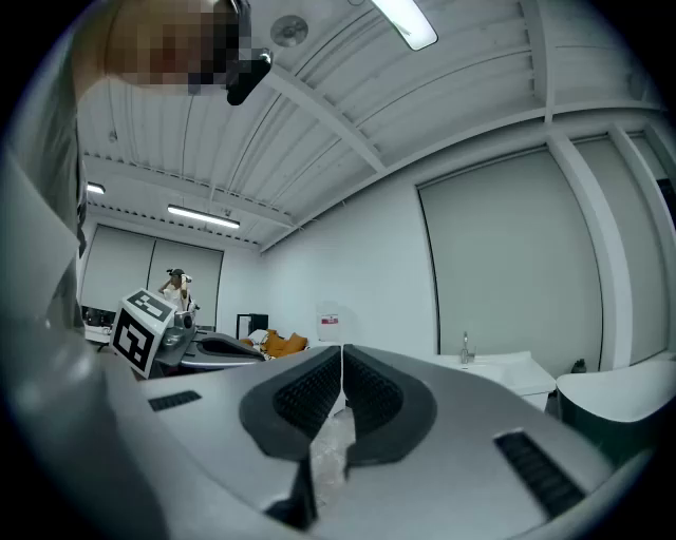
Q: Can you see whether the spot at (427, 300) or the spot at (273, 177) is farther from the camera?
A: the spot at (273, 177)
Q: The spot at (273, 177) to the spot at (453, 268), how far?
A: 2.41 metres
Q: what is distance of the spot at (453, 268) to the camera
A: 1.29 metres
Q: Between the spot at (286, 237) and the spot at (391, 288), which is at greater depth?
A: the spot at (286, 237)
